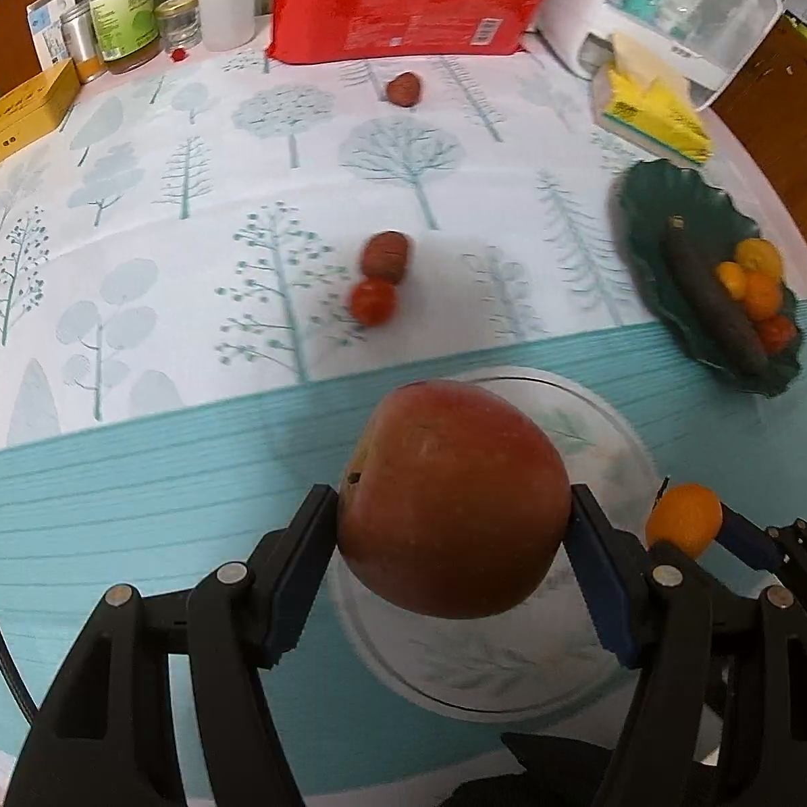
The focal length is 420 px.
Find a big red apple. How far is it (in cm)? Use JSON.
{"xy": [452, 497], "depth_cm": 8.5}
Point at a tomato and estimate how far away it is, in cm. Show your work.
Location: (373, 301)
Opposite edges: (366, 326), (377, 279)
Apparent span = √((377 − 366)² + (326 − 279)²) = 48 px
Real span ≈ 2.6 cm
Depth = focal length × real span / apparent span = 420 × 2.6 / 48 = 22.8 cm
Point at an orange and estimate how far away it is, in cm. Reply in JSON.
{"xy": [683, 518], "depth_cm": 15.2}
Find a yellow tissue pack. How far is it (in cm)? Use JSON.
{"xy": [648, 109], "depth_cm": 31.7}
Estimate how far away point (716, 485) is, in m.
0.251
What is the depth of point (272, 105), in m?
0.270
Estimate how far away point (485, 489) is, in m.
0.086
